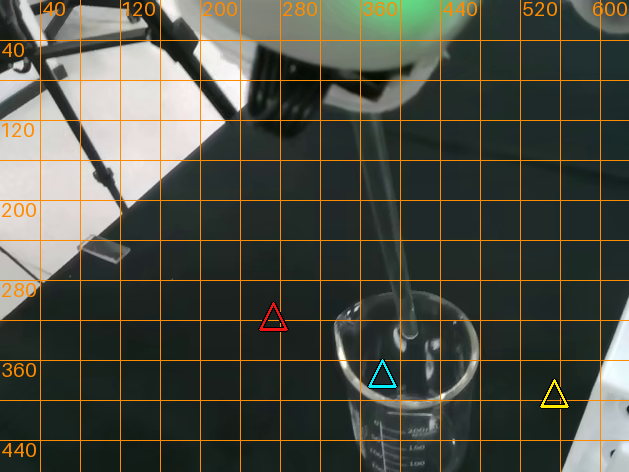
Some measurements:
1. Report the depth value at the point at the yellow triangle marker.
14.6 inches
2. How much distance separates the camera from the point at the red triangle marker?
17.5 inches
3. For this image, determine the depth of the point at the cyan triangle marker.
13.2 inches
